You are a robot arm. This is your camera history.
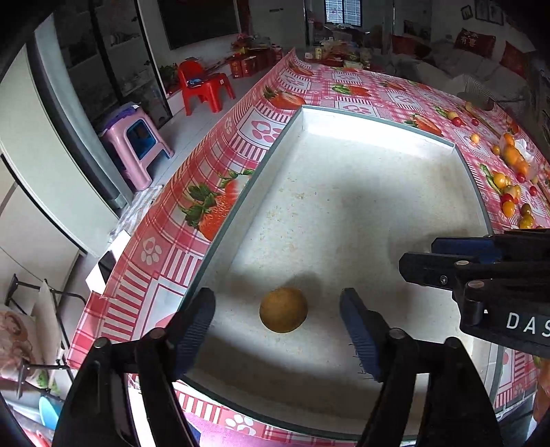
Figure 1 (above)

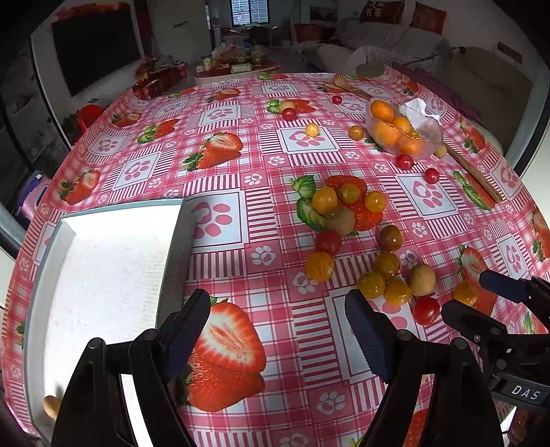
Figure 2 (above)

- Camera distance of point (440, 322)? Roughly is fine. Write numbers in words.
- thirteen centimetres
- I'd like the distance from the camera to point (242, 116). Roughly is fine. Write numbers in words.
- thirty-one centimetres
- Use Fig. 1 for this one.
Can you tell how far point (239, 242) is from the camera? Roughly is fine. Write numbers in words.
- sixteen centimetres
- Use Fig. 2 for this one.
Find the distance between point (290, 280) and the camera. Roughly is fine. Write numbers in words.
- sixteen centimetres
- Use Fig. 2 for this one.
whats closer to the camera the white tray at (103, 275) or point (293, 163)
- the white tray at (103, 275)
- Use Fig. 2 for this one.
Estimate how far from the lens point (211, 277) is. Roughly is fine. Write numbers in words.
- sixteen centimetres
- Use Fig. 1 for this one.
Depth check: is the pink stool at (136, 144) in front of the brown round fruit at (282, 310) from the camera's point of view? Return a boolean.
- false
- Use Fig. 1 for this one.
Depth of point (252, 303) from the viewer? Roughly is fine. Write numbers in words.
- thirteen centimetres
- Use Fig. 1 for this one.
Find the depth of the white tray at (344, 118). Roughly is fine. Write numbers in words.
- twenty-two centimetres
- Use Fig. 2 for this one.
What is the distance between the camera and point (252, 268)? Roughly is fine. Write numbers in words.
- seventeen centimetres
